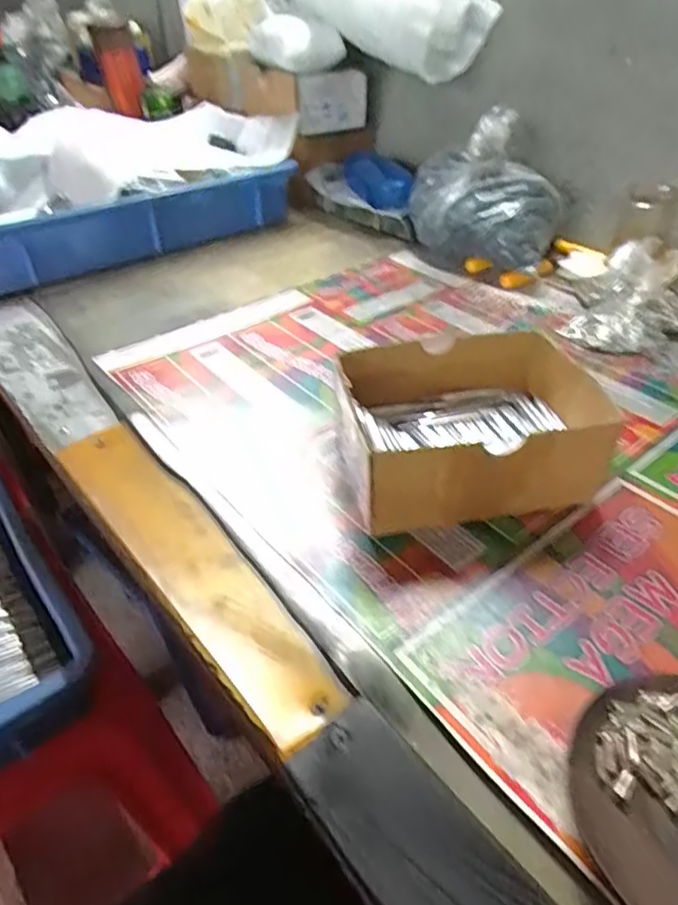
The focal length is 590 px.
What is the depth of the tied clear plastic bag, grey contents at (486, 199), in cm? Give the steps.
Edges: (502, 106), (502, 271)
Physical span ≈ 18.7 cm
Span in pixels = 271 - 106 = 165 px
Depth = focal length × physical span / span in pixels = 590 × 18.7 / 165 = 66.9 cm
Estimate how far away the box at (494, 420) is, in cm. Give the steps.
Edges: (338, 450), (618, 410)
Physical span ≈ 19.5 cm
Span in pixels = √((618 - 338)² + (450 - 410)²) = 283 px
Depth = focal length × physical span / span in pixels = 590 × 19.5 / 283 = 40.7 cm
